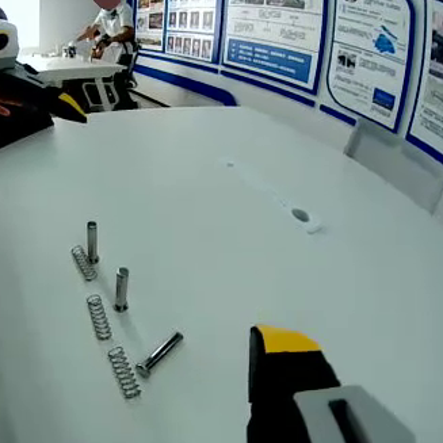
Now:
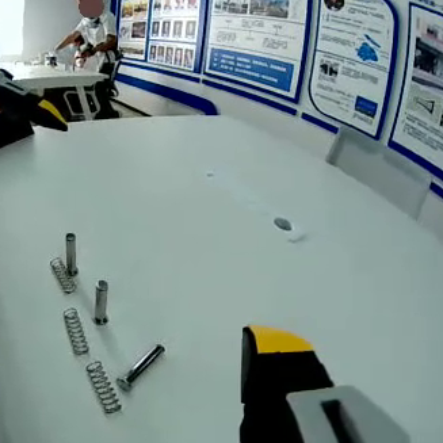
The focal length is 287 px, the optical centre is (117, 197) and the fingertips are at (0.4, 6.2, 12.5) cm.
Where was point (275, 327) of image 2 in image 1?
[283, 326]
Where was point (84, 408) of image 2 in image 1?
[104, 394]
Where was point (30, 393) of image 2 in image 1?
[51, 379]
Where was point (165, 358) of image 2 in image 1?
[183, 345]
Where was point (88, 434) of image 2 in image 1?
[107, 421]
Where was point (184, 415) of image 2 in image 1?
[200, 403]
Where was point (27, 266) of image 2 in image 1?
[49, 254]
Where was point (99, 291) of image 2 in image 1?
[120, 279]
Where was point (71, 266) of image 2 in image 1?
[92, 254]
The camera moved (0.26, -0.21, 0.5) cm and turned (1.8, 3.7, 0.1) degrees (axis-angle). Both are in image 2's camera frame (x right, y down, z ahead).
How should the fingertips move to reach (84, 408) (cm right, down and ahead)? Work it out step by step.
In image 1: (104, 394)
Lens distortion: too large to triangulate
Estimated depth ≈ 19.9 cm
Right of the camera ≈ -2.9 cm
Down from the camera ≈ 18.4 cm
From the fingertips = (right, down, depth) − fingertips = (-2.9, 18.4, 19.9) − (0.4, 6.2, 12.5) = (-3.3, 12.2, 7.4) cm
Would closing now pinch that exact spot? no
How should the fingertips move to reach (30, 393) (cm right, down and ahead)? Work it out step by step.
In image 1: (51, 379)
Lens distortion: too large to triangulate
Estimated depth ≈ 20.5 cm
Right of the camera ≈ -7.8 cm
Down from the camera ≈ 17.6 cm
From the fingertips = (right, down, depth) − fingertips = (-7.8, 17.6, 20.5) − (0.4, 6.2, 12.5) = (-8.2, 11.4, 8.0) cm
Would closing now pinch that exact spot? no
